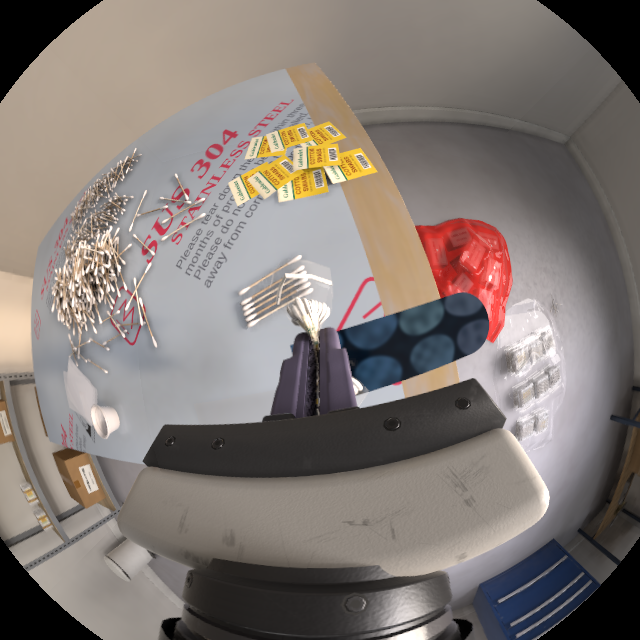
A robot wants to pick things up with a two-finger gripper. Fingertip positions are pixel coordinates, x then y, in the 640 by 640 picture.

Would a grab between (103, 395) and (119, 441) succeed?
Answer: Yes

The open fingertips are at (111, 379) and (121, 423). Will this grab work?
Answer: No

